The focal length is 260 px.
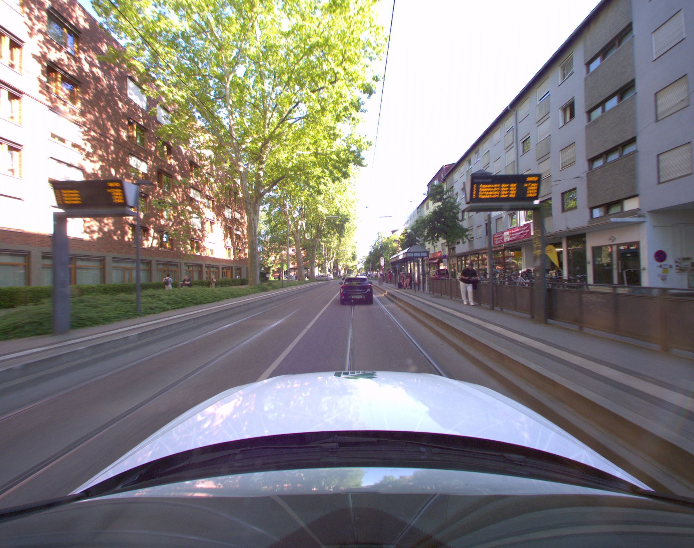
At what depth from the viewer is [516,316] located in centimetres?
690

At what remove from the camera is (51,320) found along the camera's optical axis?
6568 mm

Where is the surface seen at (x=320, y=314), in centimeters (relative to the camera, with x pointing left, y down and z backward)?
(121, 159, -993)

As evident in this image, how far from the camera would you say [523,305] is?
7.10 m

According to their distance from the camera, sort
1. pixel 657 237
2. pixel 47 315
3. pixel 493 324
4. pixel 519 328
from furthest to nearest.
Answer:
pixel 657 237
pixel 47 315
pixel 493 324
pixel 519 328

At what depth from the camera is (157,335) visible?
644 cm

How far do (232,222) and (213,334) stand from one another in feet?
126

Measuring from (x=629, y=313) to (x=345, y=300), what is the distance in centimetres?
984

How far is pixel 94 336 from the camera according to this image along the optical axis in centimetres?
572

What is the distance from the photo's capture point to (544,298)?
606cm

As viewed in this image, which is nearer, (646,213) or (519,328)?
(519,328)

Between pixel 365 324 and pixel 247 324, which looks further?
pixel 247 324

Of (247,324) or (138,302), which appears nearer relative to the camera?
(247,324)

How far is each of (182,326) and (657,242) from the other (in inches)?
785

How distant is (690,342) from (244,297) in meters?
16.4

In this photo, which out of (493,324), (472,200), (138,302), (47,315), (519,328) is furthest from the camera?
(138,302)

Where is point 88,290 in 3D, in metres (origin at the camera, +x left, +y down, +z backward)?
(16.85, 1.16, -16.63)

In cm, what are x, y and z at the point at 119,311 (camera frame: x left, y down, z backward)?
(737, 122, -824)

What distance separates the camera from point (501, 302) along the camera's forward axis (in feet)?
26.9

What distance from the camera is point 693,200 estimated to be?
34.4 ft

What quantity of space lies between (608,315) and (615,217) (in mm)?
11204

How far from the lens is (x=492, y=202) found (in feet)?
20.3

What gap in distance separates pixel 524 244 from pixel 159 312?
24.1 m
